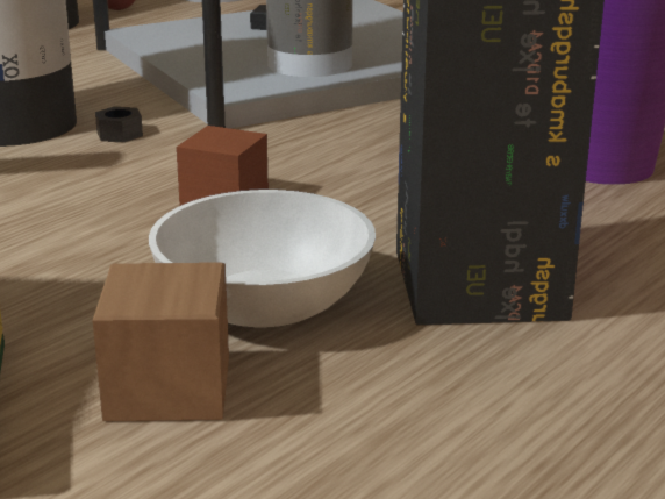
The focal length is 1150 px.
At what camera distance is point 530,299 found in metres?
0.485

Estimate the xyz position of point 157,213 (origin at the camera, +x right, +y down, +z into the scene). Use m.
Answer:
(-0.090, -0.019, 0.593)

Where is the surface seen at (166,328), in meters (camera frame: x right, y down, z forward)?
(-0.058, 0.028, 0.405)

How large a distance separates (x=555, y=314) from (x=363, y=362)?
0.290 ft

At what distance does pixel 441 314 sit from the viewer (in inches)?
19.10

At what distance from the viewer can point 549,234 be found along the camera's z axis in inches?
18.59

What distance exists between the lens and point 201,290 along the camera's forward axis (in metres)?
0.421

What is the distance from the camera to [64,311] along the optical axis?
49.8 cm

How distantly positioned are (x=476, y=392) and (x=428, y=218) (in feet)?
0.241

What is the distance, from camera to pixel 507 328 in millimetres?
485

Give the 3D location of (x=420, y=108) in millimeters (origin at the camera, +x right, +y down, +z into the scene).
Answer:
(35, -56, 455)

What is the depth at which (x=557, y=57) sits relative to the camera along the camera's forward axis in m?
0.440

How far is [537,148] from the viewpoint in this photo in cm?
45.6

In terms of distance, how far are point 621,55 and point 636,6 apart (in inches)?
1.04

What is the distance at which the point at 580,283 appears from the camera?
523 mm

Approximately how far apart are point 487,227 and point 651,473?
122mm
